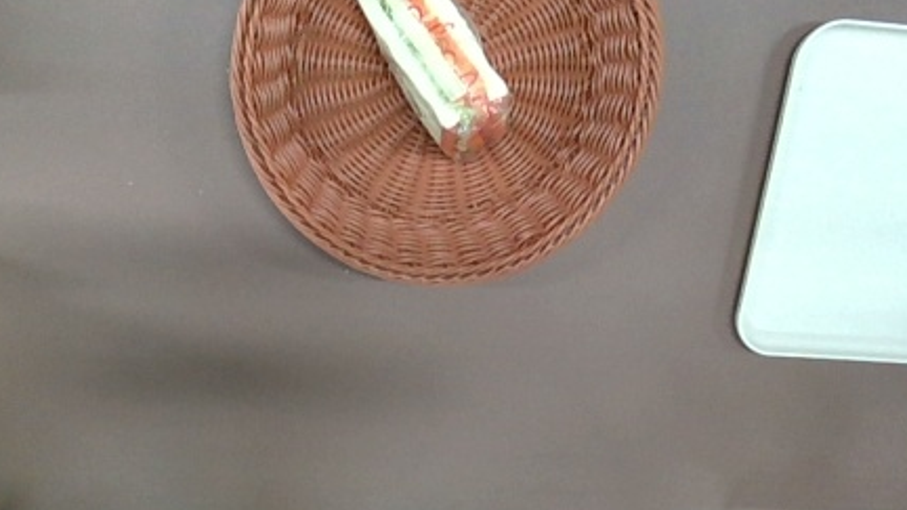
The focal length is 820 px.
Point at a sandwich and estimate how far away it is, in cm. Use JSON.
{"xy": [429, 47], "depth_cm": 50.5}
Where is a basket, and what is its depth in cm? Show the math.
Location: (313, 156)
Edges: (231, 60), (662, 60)
Apparent size = 662 - 231 = 431 px
Actual size ~ 29.2 cm
Depth = focal length * actual size / apparent size = 820 * 29.2 / 431 = 55.6 cm
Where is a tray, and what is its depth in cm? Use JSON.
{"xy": [901, 198], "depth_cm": 64.6}
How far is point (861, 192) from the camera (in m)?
0.64
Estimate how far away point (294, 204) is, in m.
0.58
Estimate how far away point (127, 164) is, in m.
0.61
